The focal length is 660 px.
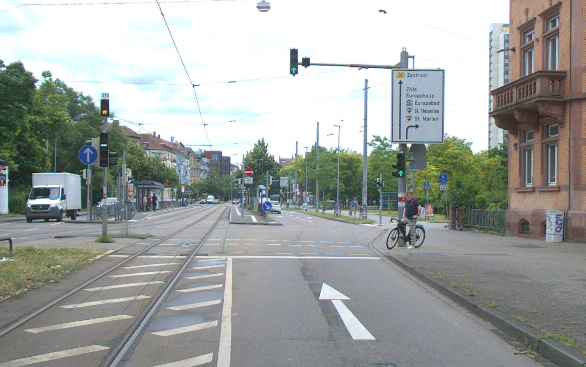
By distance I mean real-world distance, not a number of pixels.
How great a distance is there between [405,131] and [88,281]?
13324 millimetres

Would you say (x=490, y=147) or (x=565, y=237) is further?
(x=490, y=147)

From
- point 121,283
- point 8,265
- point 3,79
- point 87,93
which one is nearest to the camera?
point 121,283

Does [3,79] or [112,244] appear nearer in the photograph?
[112,244]

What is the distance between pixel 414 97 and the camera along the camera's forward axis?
22.4 metres

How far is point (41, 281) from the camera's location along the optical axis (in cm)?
1138

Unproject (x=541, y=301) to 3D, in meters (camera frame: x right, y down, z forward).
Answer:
(3.40, 1.53, 8.91)

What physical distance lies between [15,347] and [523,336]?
5.39 metres

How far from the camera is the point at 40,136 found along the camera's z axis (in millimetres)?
60517

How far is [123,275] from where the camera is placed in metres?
12.6

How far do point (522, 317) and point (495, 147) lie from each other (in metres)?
55.8

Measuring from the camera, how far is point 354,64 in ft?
74.1

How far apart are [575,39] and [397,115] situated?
6.35m

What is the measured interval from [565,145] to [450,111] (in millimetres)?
4086

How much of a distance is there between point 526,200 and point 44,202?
2865 cm

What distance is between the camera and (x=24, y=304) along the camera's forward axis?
9.14 meters

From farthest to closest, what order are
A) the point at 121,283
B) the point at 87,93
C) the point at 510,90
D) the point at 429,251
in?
the point at 87,93 > the point at 510,90 > the point at 429,251 > the point at 121,283

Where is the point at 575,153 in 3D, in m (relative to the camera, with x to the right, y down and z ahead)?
(9.38, -0.95, 21.71)

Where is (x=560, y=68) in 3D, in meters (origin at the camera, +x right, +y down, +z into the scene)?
(8.96, -3.66, 21.90)

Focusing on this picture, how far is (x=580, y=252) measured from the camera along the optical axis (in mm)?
16561

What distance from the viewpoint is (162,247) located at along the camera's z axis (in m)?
19.7

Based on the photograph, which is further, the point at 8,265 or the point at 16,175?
the point at 16,175

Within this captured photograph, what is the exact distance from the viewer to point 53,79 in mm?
61216
